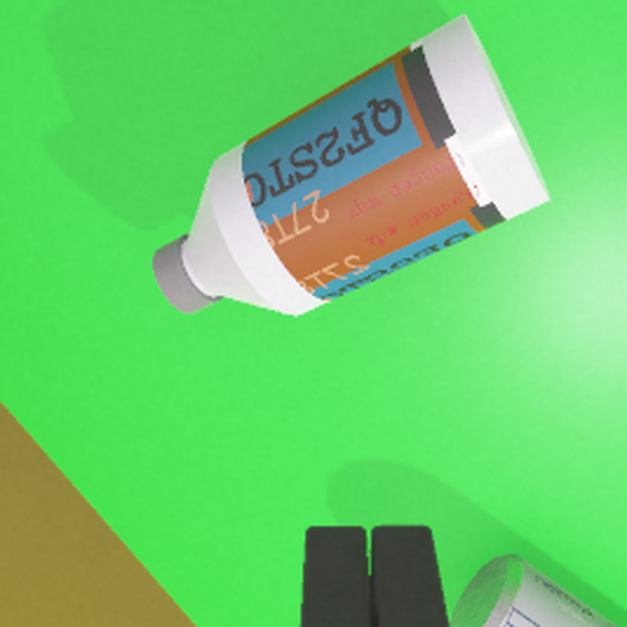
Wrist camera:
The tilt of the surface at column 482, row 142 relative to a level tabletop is 9°.
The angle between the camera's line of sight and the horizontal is 66°.
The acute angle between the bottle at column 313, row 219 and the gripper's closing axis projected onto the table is 27°.
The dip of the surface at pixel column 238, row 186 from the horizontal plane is 34°.
